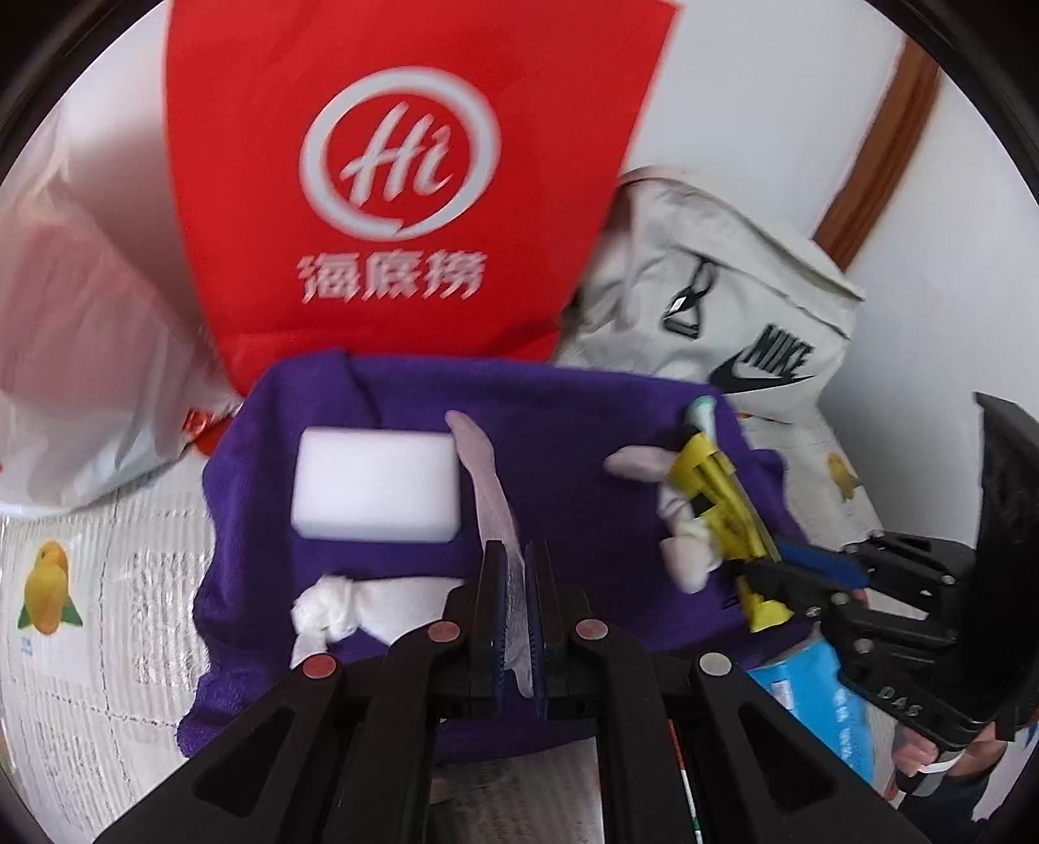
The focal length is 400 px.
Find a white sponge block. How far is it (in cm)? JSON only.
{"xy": [362, 485], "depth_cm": 17.7}
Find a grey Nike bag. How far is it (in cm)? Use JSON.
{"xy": [690, 288], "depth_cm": 25.8}
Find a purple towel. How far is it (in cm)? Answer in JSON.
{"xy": [553, 423], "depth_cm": 26.9}
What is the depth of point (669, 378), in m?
0.294
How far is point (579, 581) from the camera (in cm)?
21.3
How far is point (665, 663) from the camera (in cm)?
7.1
